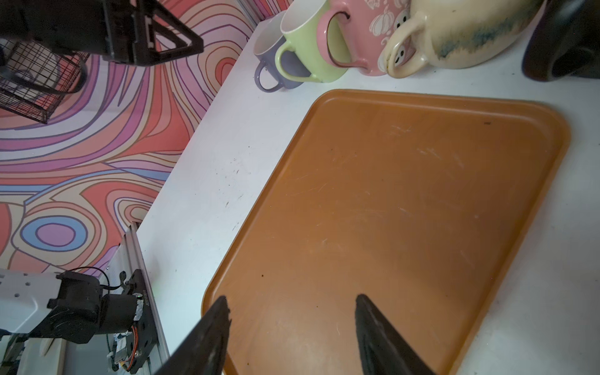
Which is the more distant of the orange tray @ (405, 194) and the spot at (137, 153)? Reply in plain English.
Between the spot at (137, 153) and the orange tray @ (405, 194), the one that lies farther from the camera is the spot at (137, 153).

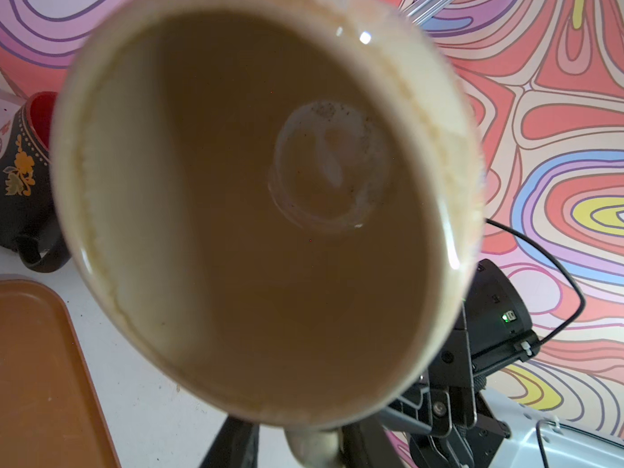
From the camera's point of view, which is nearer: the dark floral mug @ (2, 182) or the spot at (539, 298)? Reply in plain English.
For the dark floral mug @ (2, 182) versus the spot at (539, 298), closer to the camera is the dark floral mug @ (2, 182).

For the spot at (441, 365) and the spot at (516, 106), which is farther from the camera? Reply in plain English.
In terms of distance to the camera, between the spot at (441, 365) and the spot at (516, 106) the larger belongs to the spot at (516, 106).

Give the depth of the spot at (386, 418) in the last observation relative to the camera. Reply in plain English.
The spot at (386, 418) in the last observation appears at a camera distance of 12.9 cm.

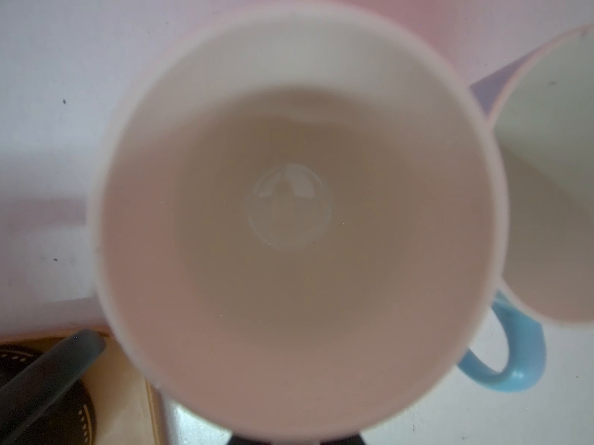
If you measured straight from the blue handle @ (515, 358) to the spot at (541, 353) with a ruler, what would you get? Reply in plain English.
As the crow flies, the blue handle @ (515, 358) to the spot at (541, 353) is 0.8 cm.

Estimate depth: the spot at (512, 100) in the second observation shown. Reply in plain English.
The distance from the camera to the spot at (512, 100) in the second observation shown comes out to 62.0 cm.

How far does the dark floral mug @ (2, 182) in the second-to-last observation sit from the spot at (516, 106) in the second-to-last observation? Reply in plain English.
The spot at (516, 106) in the second-to-last observation and the dark floral mug @ (2, 182) in the second-to-last observation are 79.4 cm apart.

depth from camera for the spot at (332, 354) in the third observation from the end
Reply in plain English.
The depth of the spot at (332, 354) in the third observation from the end is 20.1 cm.

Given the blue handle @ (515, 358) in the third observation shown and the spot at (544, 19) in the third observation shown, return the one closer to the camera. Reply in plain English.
Looking at the blue handle @ (515, 358) in the third observation shown and the spot at (544, 19) in the third observation shown, the camera sits closer to the blue handle @ (515, 358) in the third observation shown.

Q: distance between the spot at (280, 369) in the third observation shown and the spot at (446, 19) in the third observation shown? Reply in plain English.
As the crow flies, the spot at (280, 369) in the third observation shown to the spot at (446, 19) in the third observation shown is 21.9 cm.

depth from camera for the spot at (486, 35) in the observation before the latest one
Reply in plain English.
The spot at (486, 35) in the observation before the latest one is at a depth of 63.7 cm.

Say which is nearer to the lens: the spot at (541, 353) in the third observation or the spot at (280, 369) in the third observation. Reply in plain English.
Of the spot at (541, 353) in the third observation and the spot at (280, 369) in the third observation, the lower depth value goes to the spot at (280, 369) in the third observation.

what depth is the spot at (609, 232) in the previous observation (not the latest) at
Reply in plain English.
The distance from the camera to the spot at (609, 232) in the previous observation (not the latest) comes out to 56.8 cm.

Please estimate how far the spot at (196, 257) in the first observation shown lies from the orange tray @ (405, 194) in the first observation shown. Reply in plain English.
In the real scene, the spot at (196, 257) in the first observation shown and the orange tray @ (405, 194) in the first observation shown are separated by 35.9 cm, point to point.

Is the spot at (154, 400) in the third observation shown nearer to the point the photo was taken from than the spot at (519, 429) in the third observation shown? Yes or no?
yes

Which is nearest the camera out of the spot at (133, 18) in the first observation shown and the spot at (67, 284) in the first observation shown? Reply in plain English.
Measured from the camera, the closer of the spot at (133, 18) in the first observation shown and the spot at (67, 284) in the first observation shown is the spot at (133, 18) in the first observation shown.

